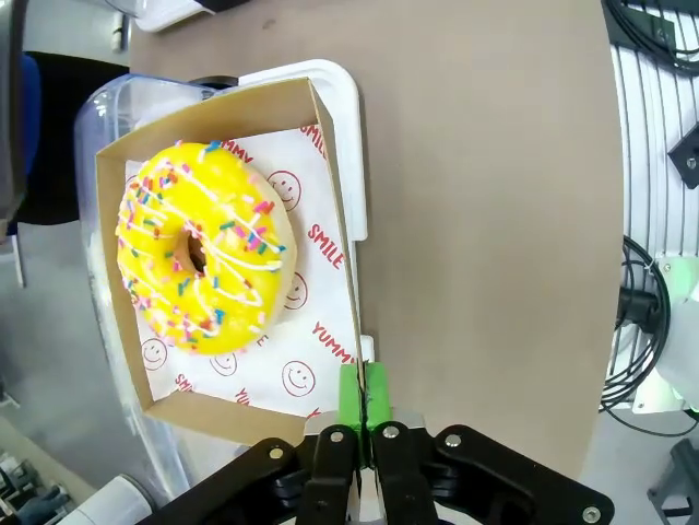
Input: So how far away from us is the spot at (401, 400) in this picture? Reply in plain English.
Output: The distance from the camera to the spot at (401, 400) is 0.426 meters.
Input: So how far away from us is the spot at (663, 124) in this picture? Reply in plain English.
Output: The distance from the camera to the spot at (663, 124) is 0.380 meters.
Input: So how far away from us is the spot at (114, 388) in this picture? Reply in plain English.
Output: The distance from the camera to the spot at (114, 388) is 2.093 meters.
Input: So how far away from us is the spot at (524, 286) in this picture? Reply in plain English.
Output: The distance from the camera to the spot at (524, 286) is 0.357 meters.
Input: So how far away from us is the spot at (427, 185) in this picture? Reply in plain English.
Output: The distance from the camera to the spot at (427, 185) is 0.367 meters.
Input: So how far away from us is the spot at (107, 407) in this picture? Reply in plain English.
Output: The distance from the camera to the spot at (107, 407) is 2.175 meters.
